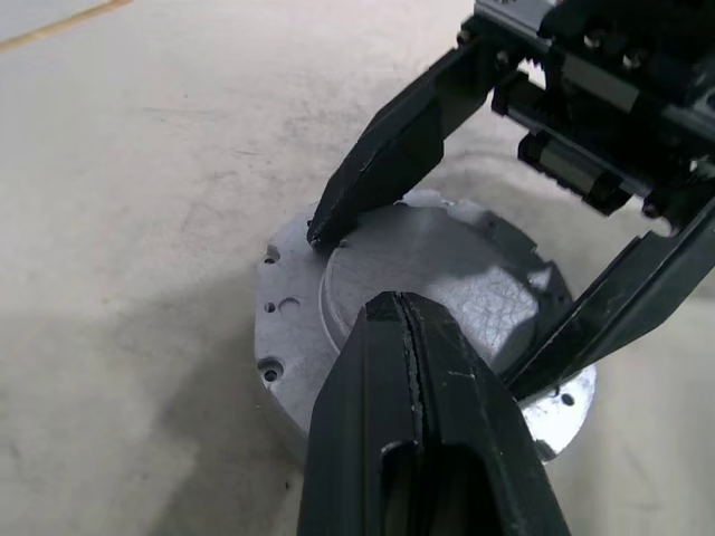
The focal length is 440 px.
1. In terms of depth, which comes first from the camera: the point at x=540, y=287 or the housing at x=285, y=370? Tell me briefly.
It's the housing at x=285, y=370.
2. In the actual world, the point at x=38, y=488 is how far from the housing at x=285, y=370? Roughly is fine. Tell me briefly.
It comes to 7cm.
3. The point at x=388, y=134 is less than 23cm from camera, true?
Yes.
